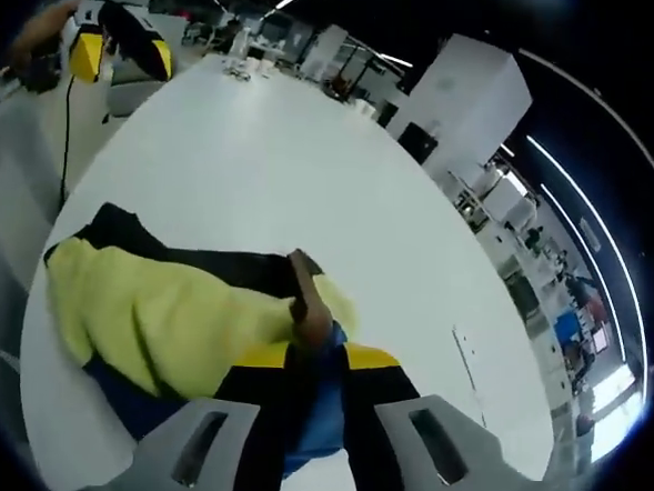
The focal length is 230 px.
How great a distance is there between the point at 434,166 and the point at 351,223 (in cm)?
259.1

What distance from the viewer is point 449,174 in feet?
8.577

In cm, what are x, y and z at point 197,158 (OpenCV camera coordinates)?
(-19.5, -13.1, 29.7)

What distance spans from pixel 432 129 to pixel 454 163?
51.1 centimetres

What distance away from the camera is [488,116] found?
6.621 feet

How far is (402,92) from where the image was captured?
9.579 ft

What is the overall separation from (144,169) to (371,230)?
37.5 cm

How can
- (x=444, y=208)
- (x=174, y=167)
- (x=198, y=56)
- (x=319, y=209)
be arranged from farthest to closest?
(x=198, y=56), (x=444, y=208), (x=319, y=209), (x=174, y=167)

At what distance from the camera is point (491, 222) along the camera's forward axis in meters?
1.826

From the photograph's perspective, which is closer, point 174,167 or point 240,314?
point 240,314

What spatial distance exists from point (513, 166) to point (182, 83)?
687.5 cm

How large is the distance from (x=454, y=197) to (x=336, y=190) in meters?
3.182

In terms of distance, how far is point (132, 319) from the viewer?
0.344 ft

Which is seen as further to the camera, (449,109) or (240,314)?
(449,109)

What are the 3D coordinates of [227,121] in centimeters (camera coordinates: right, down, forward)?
(-21.0, -26.3, 41.7)

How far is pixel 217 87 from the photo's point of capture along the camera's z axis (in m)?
0.537

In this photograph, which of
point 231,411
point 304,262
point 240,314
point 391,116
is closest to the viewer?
point 231,411

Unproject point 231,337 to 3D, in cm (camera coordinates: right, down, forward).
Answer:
(-5.7, 5.6, 12.7)

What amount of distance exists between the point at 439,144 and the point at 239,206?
2756 mm

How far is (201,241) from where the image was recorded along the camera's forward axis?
0.221 metres

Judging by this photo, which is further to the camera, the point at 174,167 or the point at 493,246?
the point at 493,246

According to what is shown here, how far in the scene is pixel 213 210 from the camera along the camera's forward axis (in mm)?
256

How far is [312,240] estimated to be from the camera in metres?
0.313
